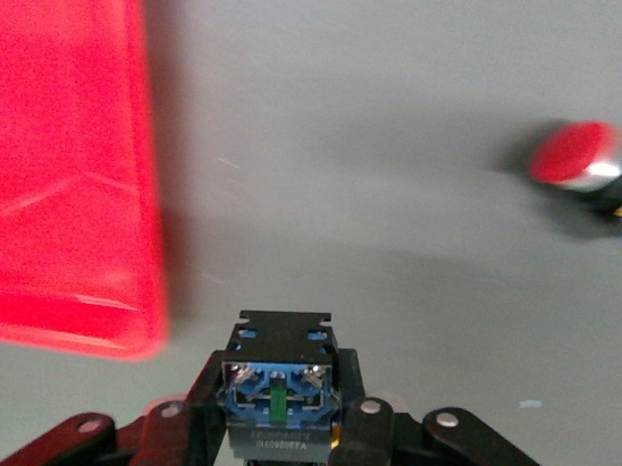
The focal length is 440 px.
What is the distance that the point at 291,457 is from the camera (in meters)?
0.14

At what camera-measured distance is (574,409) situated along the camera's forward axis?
0.33 m

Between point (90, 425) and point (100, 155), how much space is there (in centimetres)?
20.0

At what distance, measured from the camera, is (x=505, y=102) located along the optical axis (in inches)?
9.09

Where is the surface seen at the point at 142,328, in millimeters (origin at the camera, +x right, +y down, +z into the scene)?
(-120, 68, 313)

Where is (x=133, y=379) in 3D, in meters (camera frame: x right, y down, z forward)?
(-0.146, 0.121, 0.362)

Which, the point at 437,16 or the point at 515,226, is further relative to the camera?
the point at 515,226

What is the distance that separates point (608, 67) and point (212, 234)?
0.24 meters

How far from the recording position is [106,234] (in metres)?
0.29

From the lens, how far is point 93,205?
0.29 meters

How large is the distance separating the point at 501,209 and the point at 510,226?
1.3 cm

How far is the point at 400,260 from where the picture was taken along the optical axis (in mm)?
283

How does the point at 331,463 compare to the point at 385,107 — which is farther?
the point at 385,107

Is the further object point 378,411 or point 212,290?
point 212,290

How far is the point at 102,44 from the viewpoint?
23.6 cm

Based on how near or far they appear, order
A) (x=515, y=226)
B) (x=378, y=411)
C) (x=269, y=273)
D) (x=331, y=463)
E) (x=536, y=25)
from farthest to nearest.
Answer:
(x=269, y=273) → (x=515, y=226) → (x=536, y=25) → (x=378, y=411) → (x=331, y=463)

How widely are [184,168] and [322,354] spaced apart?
17.0 centimetres

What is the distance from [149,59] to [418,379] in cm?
28.0

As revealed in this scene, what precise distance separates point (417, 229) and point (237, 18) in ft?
0.52

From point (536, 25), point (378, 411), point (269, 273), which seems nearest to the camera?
point (378, 411)

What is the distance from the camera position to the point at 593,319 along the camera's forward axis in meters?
0.29

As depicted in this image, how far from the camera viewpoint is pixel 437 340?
31.0 centimetres

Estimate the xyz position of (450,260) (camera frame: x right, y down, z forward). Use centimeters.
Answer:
(8.8, 1.7, 27.9)
